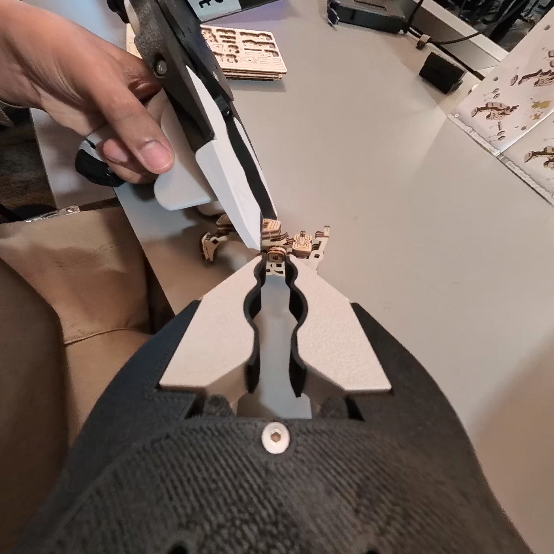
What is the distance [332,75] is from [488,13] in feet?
7.724

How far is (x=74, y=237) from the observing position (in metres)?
0.255

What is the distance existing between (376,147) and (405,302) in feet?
0.625

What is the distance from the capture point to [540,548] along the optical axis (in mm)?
137

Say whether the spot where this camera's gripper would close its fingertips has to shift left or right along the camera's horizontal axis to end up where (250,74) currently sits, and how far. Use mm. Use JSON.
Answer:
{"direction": "left", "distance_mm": 31}

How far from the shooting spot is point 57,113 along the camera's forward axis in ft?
0.510

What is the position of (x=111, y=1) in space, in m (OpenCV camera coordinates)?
(-0.101, -0.169, 0.142)

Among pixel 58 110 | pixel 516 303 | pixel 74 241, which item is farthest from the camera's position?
pixel 74 241

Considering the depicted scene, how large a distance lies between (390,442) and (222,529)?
3.5 cm

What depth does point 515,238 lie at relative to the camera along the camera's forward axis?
244 mm

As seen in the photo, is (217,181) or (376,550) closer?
(376,550)

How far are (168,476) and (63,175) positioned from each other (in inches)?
34.38

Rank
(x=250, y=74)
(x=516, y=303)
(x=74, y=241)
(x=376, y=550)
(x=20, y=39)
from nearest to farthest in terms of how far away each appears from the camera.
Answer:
(x=376, y=550) < (x=20, y=39) < (x=516, y=303) < (x=74, y=241) < (x=250, y=74)

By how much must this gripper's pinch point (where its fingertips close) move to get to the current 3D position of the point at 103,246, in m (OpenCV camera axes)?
(-0.188, -0.018, 0.099)

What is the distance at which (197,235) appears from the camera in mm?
186

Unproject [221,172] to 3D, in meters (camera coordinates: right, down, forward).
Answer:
(-0.030, -0.056, 0.124)

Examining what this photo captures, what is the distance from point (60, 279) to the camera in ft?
0.716

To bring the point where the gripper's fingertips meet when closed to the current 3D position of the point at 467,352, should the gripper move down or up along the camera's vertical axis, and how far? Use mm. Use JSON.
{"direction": "down", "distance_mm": 73}

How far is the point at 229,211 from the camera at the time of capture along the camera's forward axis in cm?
13.3

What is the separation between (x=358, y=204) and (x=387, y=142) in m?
0.115

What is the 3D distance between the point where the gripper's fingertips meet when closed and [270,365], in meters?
0.073

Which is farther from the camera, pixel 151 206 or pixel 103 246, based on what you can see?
pixel 103 246

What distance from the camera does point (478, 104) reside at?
30.2cm

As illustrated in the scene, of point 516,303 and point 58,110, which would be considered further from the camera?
point 516,303

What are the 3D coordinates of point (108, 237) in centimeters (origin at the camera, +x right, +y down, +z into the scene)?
(-18.7, -4.4, 25.9)

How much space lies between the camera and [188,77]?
115 mm

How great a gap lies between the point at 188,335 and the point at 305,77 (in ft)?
1.216
